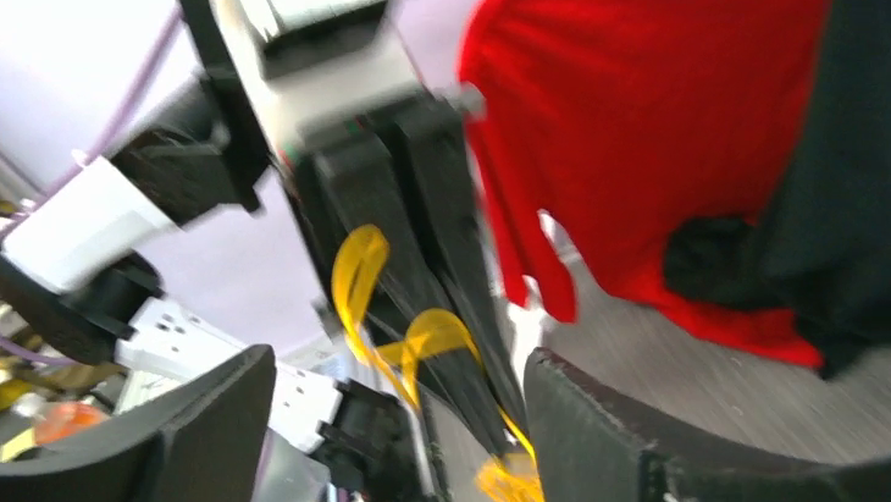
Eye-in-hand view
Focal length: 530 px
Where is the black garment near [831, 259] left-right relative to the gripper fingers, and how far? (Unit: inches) Estimate: 8.9 in right.
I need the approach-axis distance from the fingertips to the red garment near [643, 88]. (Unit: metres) 0.318 m ahead.
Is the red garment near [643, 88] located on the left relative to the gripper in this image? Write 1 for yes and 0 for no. 0
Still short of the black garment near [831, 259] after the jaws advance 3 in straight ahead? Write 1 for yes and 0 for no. 1
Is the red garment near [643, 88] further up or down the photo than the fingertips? In the photo, the red garment near [643, 88] appears further up.
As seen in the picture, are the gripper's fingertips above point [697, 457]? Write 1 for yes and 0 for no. 1.
